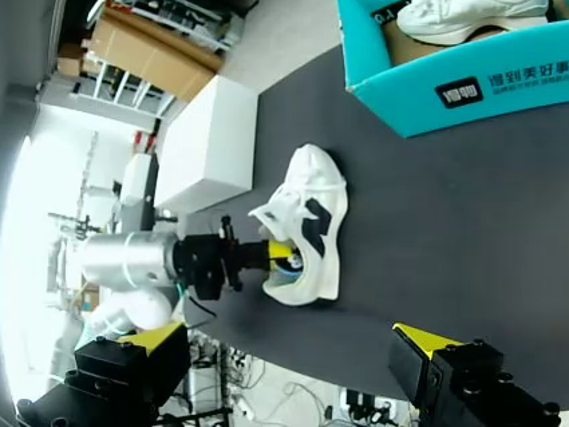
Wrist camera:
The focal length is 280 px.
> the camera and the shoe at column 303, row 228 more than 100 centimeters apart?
nope
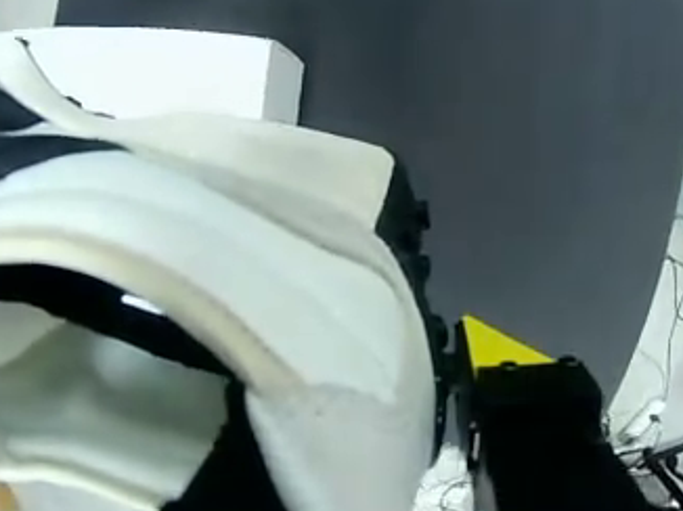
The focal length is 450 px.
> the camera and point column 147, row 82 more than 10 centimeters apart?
yep
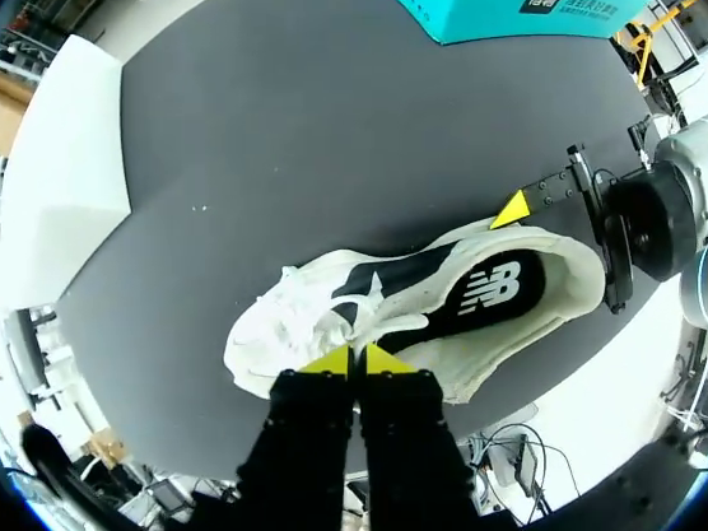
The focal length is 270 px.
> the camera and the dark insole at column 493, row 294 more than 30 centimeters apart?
nope
